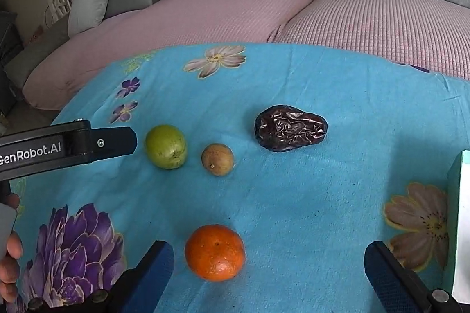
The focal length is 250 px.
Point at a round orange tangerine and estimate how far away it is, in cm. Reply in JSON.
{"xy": [214, 252], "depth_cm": 13.5}
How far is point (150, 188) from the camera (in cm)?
20.1
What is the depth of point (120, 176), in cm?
21.4
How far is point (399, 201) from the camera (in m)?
0.16
